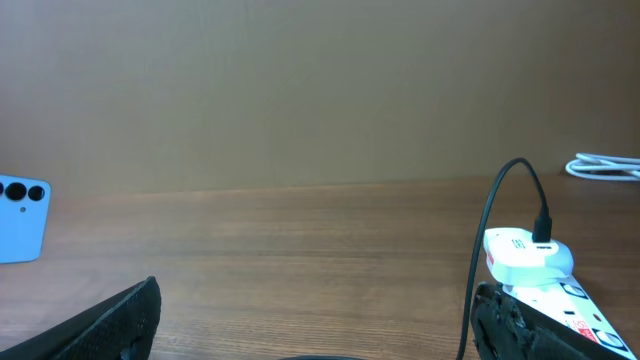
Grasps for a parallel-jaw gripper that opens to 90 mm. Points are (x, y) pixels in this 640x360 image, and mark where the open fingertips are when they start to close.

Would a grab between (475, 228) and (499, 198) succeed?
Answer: Yes

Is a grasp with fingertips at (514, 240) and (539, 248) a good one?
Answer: No

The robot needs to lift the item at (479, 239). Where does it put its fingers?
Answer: [[457, 219], [518, 221]]

